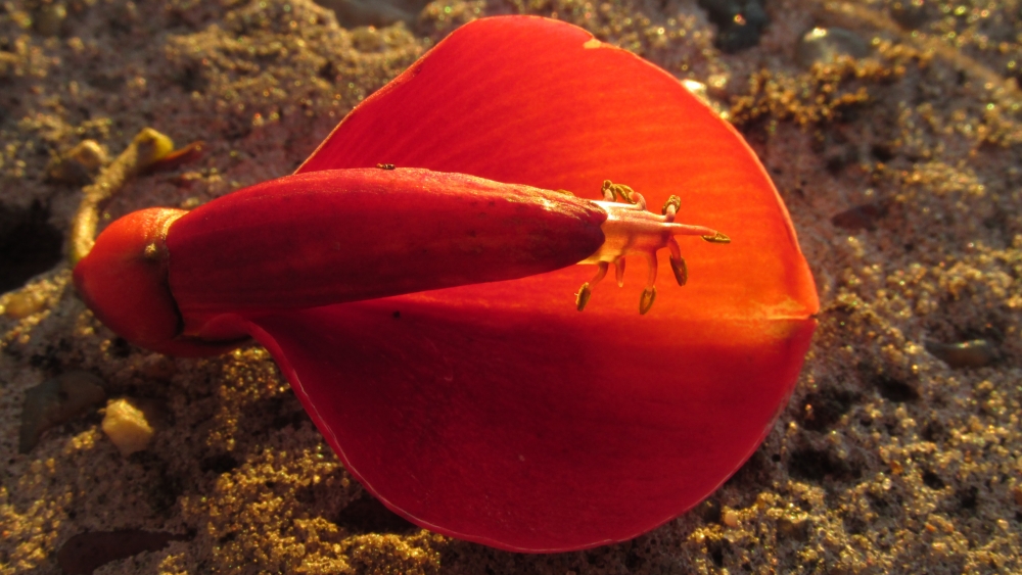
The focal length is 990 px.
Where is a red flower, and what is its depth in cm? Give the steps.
Pixel: (500, 339)
Endpoints: (96, 247), (811, 324)
Span in the image = sqrt((811 - 96)^2 + (324 - 247)^2) = 719 px
Physical span ≈ 4.6 cm
Distance = focal length * physical span / span in the image = 990 * 4.6 / 719 = 6.3 cm
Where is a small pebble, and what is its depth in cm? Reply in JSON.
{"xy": [56, 404], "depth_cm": 7.1}
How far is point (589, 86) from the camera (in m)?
0.068
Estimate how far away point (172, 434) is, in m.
0.071
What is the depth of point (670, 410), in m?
0.063
